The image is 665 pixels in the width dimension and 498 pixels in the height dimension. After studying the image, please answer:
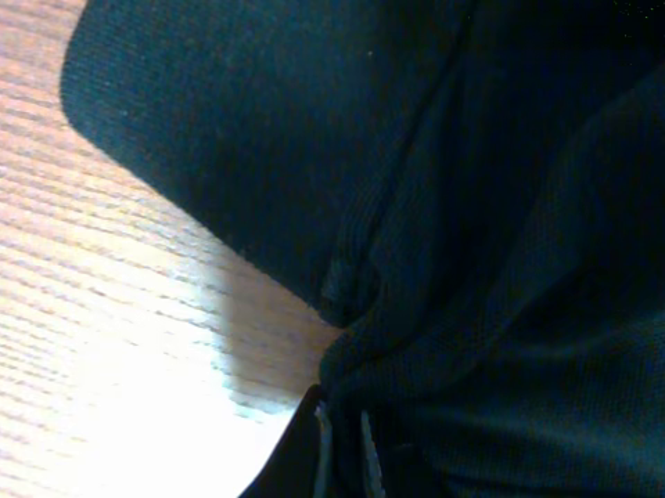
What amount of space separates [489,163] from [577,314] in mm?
36

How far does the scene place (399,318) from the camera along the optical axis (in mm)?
92

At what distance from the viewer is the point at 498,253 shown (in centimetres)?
9.1

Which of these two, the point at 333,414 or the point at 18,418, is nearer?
the point at 333,414

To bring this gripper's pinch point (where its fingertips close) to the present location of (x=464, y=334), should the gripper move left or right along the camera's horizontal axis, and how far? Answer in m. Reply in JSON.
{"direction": "right", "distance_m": 0.025}

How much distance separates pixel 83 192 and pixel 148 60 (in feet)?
0.107

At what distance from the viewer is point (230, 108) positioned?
0.093 m

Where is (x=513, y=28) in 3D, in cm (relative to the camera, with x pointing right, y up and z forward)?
(3.4, 4.2, 8.4)

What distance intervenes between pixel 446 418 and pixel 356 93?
7.1 centimetres

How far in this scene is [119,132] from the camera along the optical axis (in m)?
0.097

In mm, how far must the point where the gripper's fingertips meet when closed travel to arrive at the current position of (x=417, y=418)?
17

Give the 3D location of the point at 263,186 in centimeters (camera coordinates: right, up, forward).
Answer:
(-1.4, 1.3, 9.5)

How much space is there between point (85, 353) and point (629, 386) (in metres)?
0.122

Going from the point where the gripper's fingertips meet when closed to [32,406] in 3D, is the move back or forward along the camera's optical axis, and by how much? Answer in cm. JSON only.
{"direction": "forward", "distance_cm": 1.9}

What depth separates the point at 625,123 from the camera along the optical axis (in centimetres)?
8.3

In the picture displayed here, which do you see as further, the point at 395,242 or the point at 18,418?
the point at 18,418

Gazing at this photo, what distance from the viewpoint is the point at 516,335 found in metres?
0.092

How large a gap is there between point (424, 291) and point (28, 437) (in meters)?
0.107

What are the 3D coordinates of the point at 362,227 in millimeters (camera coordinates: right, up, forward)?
(6, 4, 93)

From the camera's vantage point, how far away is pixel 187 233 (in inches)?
3.96

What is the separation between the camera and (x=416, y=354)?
0.092 metres

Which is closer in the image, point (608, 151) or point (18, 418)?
point (608, 151)

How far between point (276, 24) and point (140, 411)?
9.4 cm

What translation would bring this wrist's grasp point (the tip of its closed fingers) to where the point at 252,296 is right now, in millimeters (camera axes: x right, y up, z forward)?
(-20, 23, 7)

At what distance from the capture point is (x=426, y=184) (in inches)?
3.52
